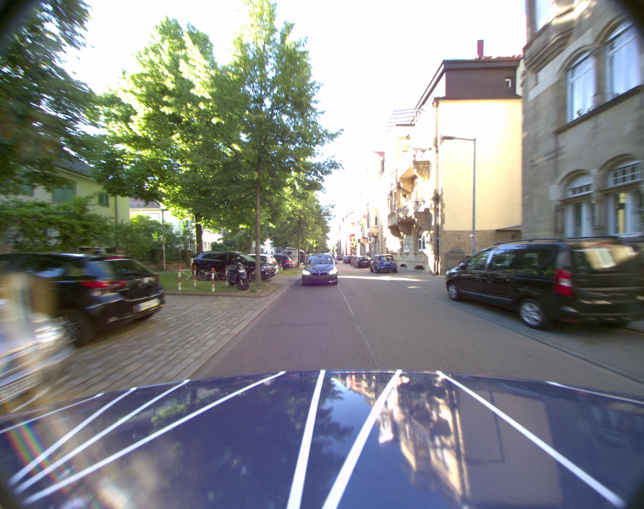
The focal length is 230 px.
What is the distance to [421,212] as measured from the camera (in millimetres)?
16611

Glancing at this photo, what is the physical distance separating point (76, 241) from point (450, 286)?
17.0 metres

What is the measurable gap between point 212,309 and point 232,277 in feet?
8.80

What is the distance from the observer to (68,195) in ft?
47.0

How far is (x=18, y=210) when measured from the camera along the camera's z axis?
10468mm

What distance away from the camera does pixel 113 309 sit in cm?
367

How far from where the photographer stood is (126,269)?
177 inches

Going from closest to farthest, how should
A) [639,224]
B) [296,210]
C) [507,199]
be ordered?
[639,224] → [507,199] → [296,210]

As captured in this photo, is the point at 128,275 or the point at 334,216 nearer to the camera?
the point at 128,275

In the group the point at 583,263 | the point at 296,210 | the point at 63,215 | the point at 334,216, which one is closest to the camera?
the point at 583,263

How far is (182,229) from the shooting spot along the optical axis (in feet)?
69.0

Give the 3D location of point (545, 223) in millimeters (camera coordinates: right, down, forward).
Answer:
(7550, -1138, 7681)

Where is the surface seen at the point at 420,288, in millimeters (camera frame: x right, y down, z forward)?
(4644, 1518, 10837)

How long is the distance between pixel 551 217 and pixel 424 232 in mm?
9914

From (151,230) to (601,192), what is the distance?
1041 inches

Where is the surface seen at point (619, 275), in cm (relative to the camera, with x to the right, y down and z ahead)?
(505, 30, 385)

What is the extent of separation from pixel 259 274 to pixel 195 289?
2.67m

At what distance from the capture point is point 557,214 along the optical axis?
730cm

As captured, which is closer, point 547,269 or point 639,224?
point 547,269

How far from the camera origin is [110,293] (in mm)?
3640

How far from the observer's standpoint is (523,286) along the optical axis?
15.5ft

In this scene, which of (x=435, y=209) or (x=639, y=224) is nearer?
(x=639, y=224)

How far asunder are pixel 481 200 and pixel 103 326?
18718 millimetres
